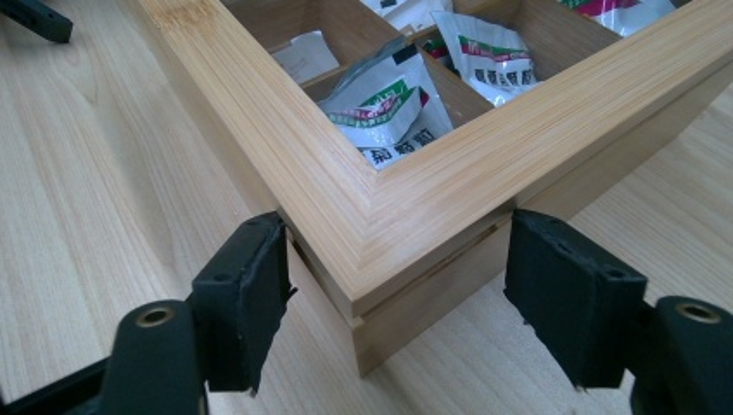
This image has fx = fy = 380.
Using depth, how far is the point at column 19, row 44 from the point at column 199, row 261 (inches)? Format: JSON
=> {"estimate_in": 9.9}
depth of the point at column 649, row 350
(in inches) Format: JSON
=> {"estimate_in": 2.5}
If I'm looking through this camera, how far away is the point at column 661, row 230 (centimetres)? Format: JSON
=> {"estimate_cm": 18.6}
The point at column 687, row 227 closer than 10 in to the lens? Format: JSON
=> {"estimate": true}
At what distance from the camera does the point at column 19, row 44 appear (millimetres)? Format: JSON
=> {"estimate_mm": 278}
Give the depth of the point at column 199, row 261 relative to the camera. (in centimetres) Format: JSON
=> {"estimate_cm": 18.0}
